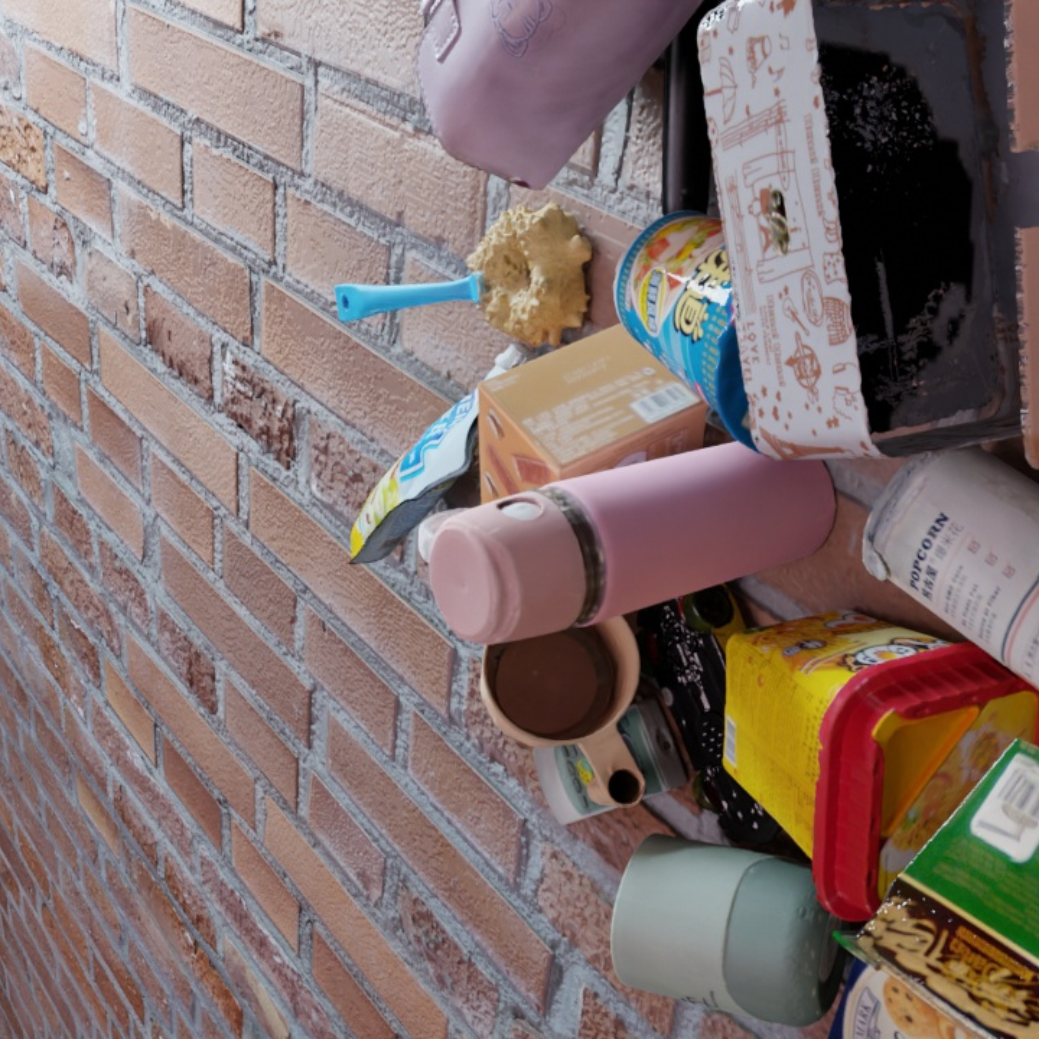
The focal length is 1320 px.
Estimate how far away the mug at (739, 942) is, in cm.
70.1
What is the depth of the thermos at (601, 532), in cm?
61.7
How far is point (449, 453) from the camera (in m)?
0.817
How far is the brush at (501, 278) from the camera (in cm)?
82.3
